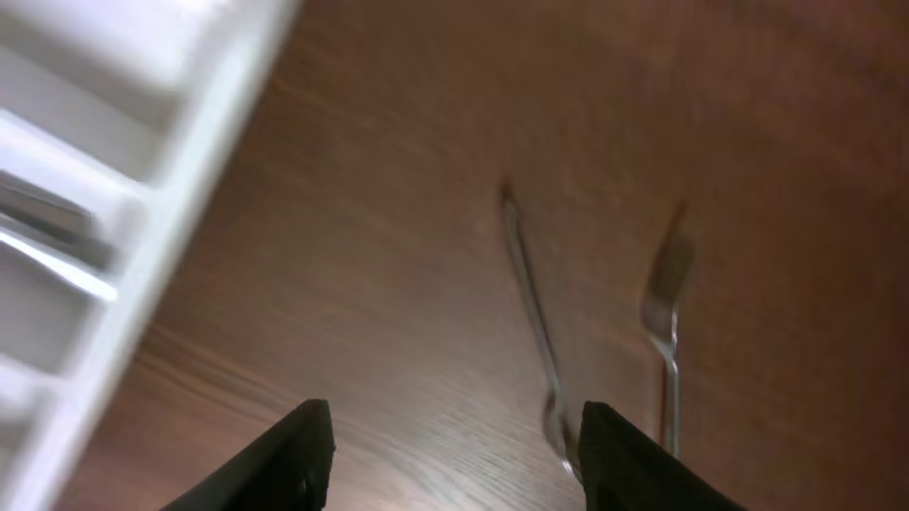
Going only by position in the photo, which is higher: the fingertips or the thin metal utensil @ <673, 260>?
the thin metal utensil @ <673, 260>
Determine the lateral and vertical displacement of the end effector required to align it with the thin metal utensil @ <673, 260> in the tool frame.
right 12.5 centimetres, down 4.0 centimetres
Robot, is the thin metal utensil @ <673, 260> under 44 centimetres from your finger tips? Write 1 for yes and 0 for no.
1
